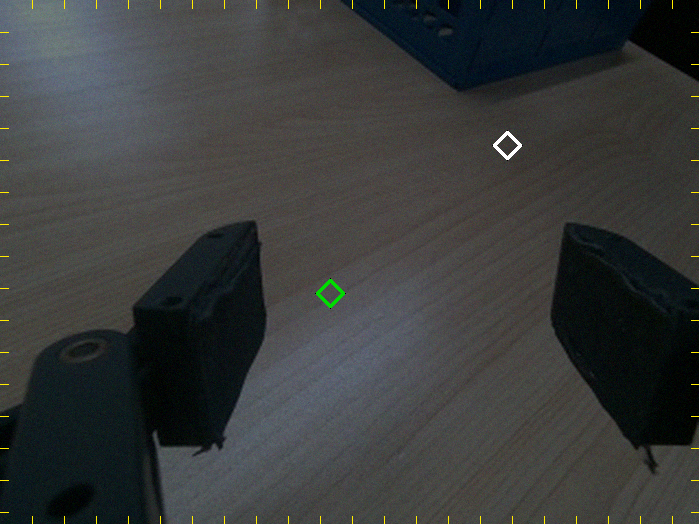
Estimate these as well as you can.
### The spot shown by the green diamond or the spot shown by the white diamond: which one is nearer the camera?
the spot shown by the green diamond

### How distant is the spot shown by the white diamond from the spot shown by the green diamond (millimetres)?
175 mm

